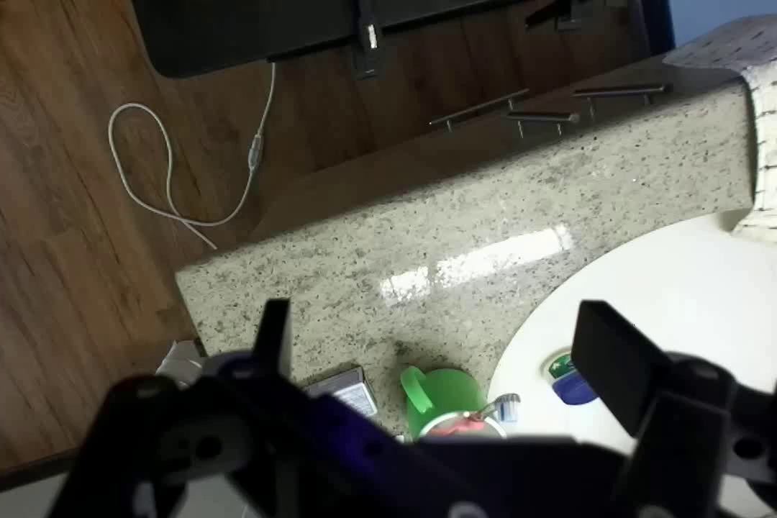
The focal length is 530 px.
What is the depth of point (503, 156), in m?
0.45
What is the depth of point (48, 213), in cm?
125.6
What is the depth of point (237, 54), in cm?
45.2
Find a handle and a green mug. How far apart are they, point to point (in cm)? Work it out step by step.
Handle: pixel (412, 376), depth ≈ 43.8 cm
Green mug: pixel (444, 394), depth ≈ 44.3 cm
Difference in the image plane ≈ 3.2 cm
Depth difference = 44.3 − 43.8 = 0.5 cm
Total distance = √(difference in the image plane² + depth difference²) = √(3.2² + 0.5²) = 3.2 cm
